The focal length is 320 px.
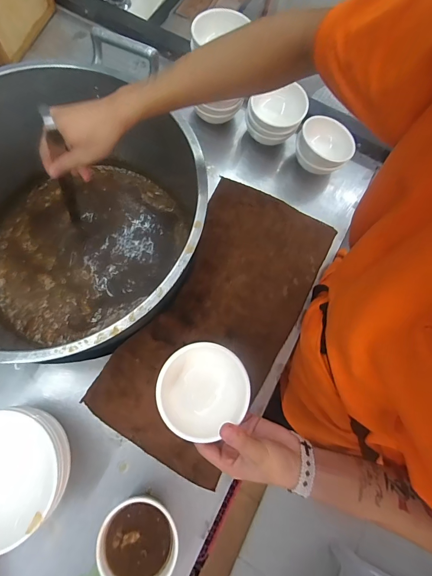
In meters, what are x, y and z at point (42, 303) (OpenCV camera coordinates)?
(-0.381, 0.031, 0.688)

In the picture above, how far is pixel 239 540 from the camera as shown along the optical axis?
1390 millimetres

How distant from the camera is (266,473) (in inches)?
15.00

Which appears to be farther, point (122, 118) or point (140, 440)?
point (140, 440)

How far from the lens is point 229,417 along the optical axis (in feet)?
1.260

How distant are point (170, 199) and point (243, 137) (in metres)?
0.225

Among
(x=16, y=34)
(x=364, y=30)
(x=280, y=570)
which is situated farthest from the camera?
(x=280, y=570)

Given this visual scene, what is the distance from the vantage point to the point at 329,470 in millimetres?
401

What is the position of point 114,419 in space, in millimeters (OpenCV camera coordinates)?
(-155, 194, 499)

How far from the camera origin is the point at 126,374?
0.517m

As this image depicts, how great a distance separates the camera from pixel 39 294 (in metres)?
0.691

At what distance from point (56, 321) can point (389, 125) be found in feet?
2.198

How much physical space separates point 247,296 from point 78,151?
343 mm

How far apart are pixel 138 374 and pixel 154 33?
2.248ft

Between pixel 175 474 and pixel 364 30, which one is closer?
pixel 364 30

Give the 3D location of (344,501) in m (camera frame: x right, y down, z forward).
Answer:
(0.137, 0.228, 0.389)

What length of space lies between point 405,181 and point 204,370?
0.292 m

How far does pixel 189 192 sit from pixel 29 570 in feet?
2.285

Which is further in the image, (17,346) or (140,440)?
(17,346)

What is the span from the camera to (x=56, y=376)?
50.9cm

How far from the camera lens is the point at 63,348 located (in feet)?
1.298

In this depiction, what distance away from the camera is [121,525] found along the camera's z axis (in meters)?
0.442

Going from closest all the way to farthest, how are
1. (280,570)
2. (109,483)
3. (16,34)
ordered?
(109,483)
(16,34)
(280,570)
